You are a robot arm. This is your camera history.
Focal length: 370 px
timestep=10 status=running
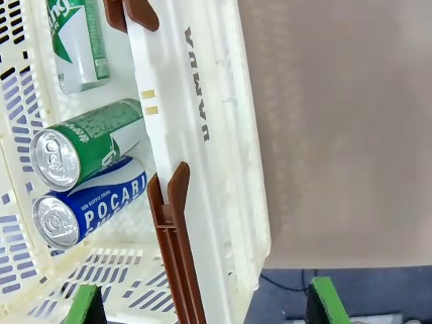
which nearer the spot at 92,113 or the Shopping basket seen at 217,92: The Shopping basket seen at 217,92
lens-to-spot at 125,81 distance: 14.8 in
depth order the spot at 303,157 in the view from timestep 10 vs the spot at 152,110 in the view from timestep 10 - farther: The spot at 303,157 in the view from timestep 10
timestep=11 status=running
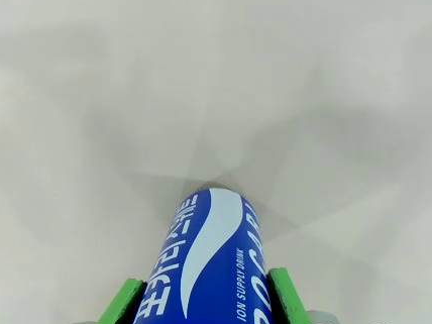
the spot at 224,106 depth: 8.2 in
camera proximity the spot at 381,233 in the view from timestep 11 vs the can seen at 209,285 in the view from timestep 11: The can seen at 209,285 in the view from timestep 11
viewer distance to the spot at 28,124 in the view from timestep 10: 14.8 in
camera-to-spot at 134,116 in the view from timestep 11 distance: 8.3 in
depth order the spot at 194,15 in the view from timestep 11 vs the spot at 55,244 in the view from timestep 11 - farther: The spot at 55,244 in the view from timestep 11
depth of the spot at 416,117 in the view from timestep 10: 12.0 in
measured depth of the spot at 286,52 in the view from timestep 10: 12.7 in
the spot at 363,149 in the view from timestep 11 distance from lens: 8.3 in
